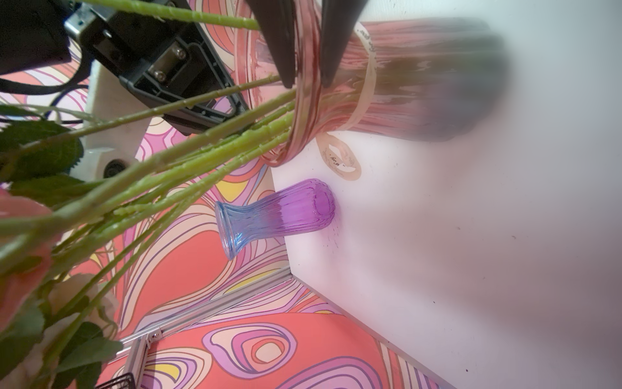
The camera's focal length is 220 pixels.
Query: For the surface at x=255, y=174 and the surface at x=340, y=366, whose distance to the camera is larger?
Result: the surface at x=255, y=174
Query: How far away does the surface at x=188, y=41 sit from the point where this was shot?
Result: about 15.4 centimeters
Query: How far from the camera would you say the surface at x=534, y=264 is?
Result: about 20.5 centimeters
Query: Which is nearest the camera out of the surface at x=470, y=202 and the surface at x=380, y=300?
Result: the surface at x=470, y=202
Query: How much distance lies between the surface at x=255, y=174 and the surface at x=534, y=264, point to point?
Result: about 69.6 centimeters
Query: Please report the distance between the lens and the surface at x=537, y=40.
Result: about 17.5 centimeters
